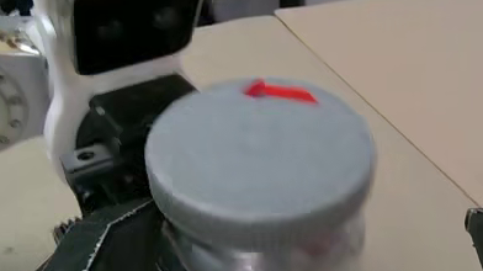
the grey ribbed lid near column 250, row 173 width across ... 4.5 cm
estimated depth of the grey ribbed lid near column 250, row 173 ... 9.1 cm
